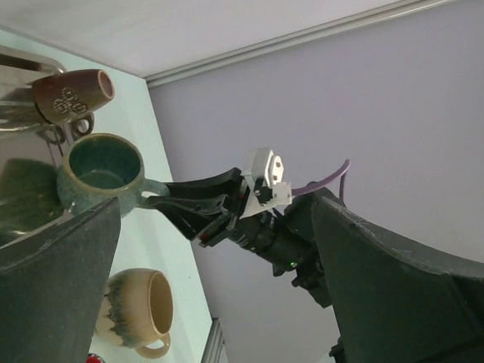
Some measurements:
Input: With pixel columns counted from the left edge, is the mug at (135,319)'s column minus the centre column positive or negative?
Output: negative
Input: To slide the mug away from the centre of the photo, which side of it should I push, right or left?
Output: right
